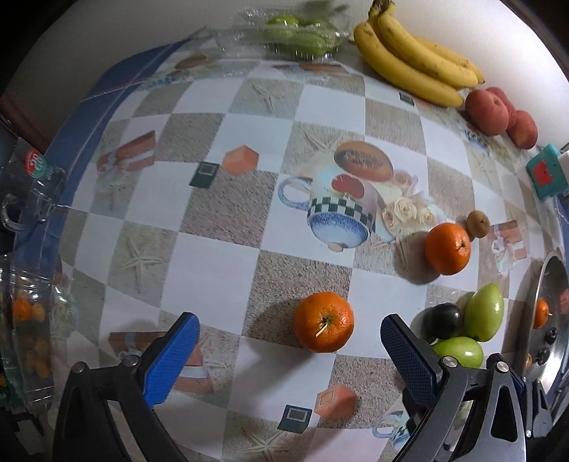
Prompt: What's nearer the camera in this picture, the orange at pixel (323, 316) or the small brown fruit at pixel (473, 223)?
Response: The orange.

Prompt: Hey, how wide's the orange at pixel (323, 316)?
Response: ~3.5 centimeters.

